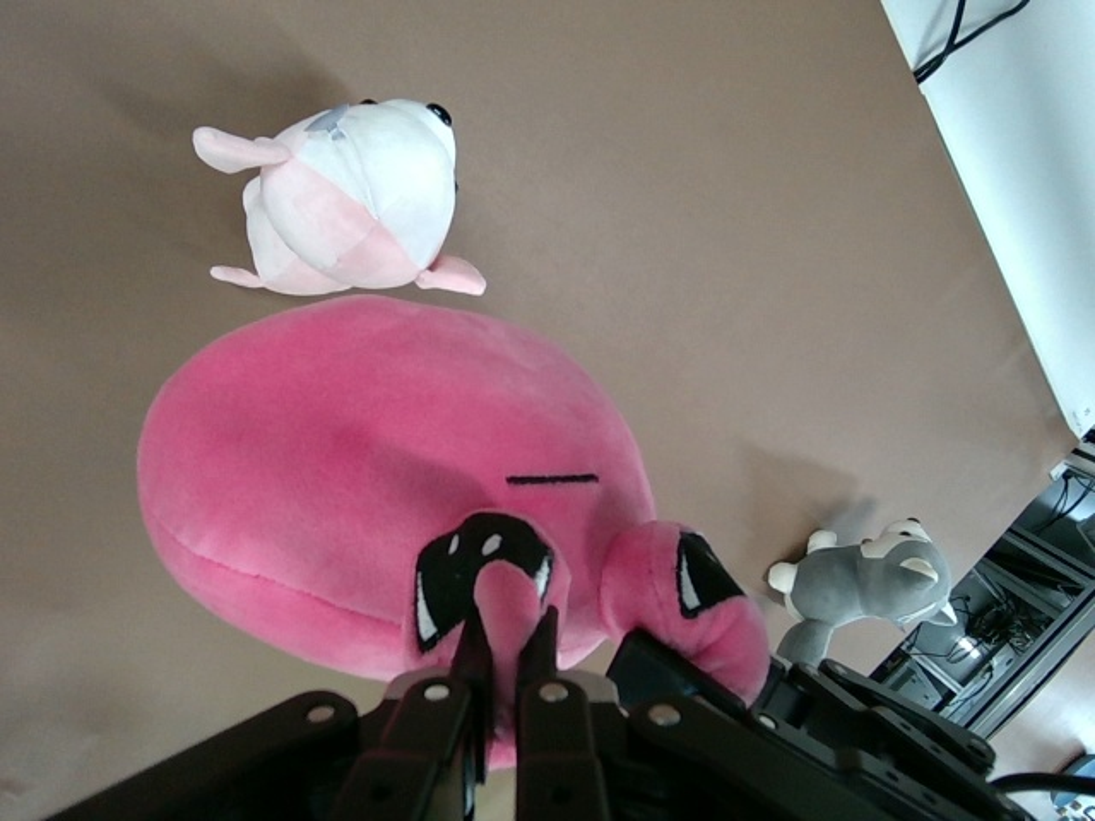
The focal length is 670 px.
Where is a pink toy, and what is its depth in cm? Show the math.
Location: (366, 466)
Opposite edges: (180, 370), (761, 683)
Span in the image = √((761 - 180)² + (683 - 370)²) = 660 px
Real span ≈ 19.8 cm
Distance = focal length · real span / span in the image = 670 · 19.8 / 660 = 20.1 cm
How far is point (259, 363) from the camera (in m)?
0.207
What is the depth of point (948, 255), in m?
0.762
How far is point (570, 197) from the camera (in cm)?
55.1
